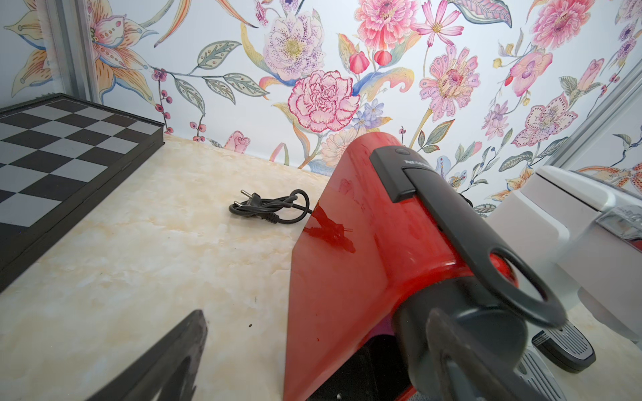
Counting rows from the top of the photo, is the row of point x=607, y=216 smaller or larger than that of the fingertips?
The row number is smaller for point x=607, y=216.
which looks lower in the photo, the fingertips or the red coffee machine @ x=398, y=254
In the photo, the fingertips appear lower than the red coffee machine @ x=398, y=254.
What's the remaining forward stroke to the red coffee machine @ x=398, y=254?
3.5 cm more.
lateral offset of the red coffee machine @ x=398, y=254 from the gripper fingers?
4.4 cm to the right.
